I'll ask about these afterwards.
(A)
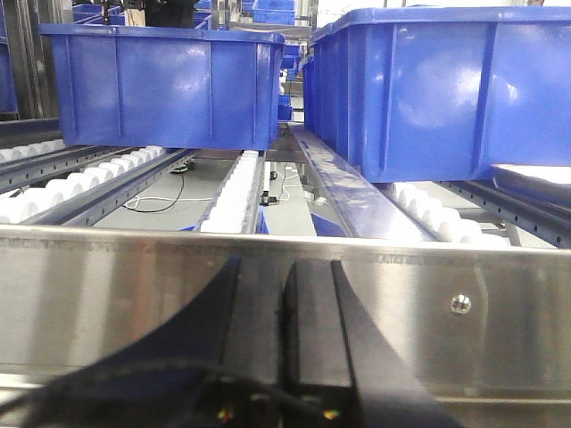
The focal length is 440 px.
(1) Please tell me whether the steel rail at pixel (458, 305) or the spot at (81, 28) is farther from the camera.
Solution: The spot at (81, 28)
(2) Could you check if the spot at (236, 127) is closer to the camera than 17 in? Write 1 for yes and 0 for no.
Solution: 0
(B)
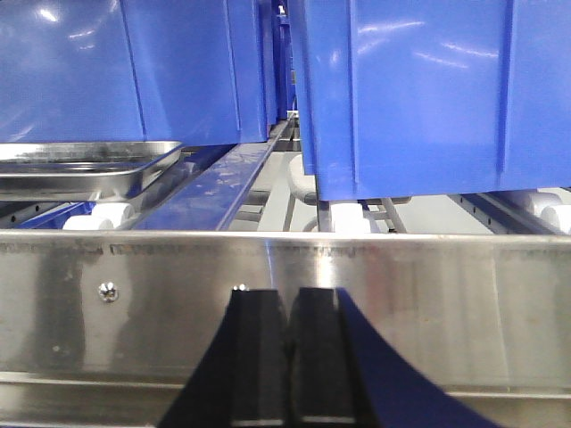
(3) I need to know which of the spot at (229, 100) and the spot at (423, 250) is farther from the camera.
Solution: The spot at (229, 100)
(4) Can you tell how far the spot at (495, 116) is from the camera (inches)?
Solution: 12.0 in
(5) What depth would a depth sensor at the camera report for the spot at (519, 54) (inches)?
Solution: 11.3 in
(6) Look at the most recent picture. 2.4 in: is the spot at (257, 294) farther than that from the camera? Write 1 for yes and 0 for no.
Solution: 1
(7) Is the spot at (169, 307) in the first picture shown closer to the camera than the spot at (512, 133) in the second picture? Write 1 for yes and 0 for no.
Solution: 1
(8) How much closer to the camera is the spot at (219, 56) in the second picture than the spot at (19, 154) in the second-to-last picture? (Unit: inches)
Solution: 4.5 in
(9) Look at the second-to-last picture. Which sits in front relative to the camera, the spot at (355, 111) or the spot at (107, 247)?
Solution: The spot at (107, 247)
